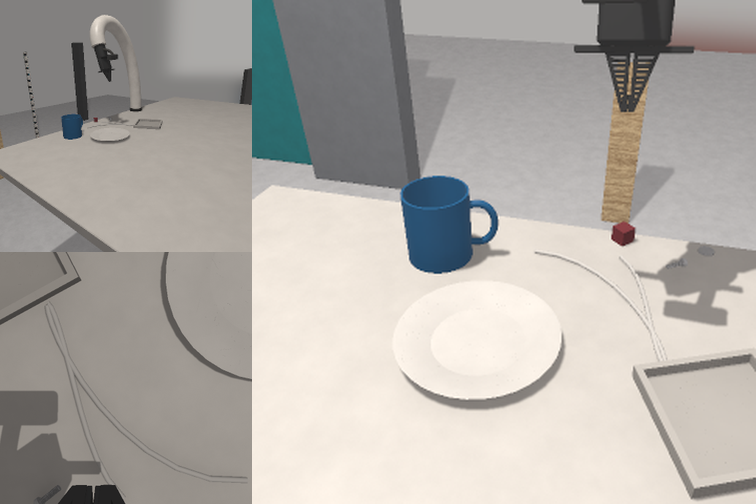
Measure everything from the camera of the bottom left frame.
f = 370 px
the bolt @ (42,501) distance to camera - 34.8 centimetres
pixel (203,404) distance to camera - 34.2 centimetres
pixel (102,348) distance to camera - 34.4 centimetres
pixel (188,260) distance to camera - 32.4 centimetres
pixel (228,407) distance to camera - 34.0 centimetres
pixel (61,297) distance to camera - 34.4 centimetres
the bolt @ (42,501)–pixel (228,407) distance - 19.8 centimetres
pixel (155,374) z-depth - 34.3 centimetres
